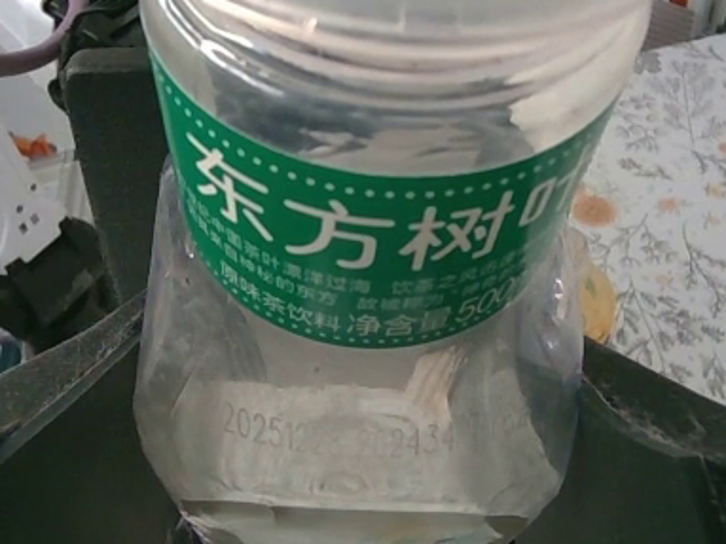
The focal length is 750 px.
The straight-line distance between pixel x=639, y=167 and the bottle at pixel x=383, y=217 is 713 millimetres.
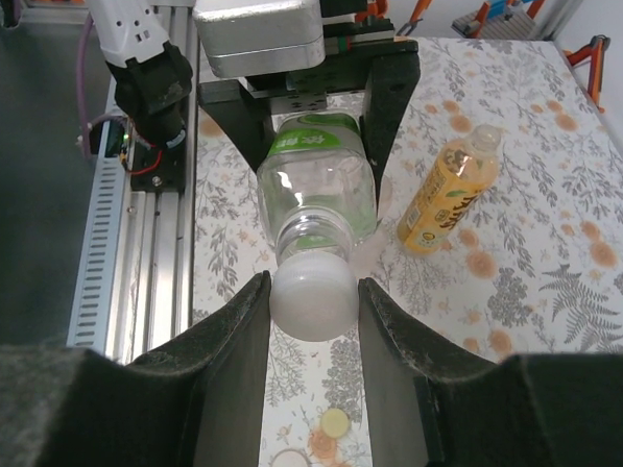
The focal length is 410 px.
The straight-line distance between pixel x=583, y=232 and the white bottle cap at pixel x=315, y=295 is 613 millimetres.
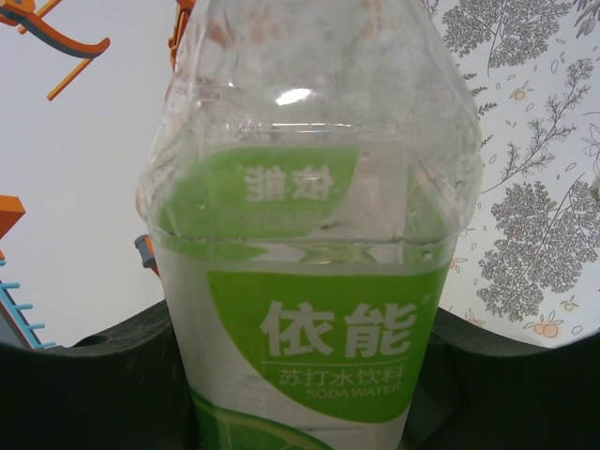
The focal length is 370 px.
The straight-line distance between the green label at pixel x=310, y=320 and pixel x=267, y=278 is 11 millimetres.
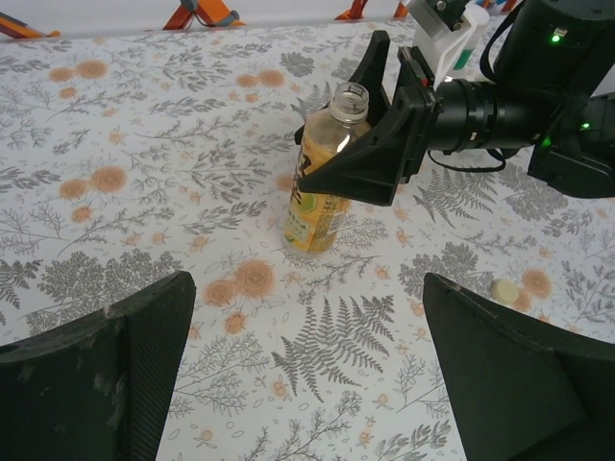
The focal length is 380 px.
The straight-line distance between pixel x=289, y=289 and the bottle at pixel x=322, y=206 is 118 millimetres.
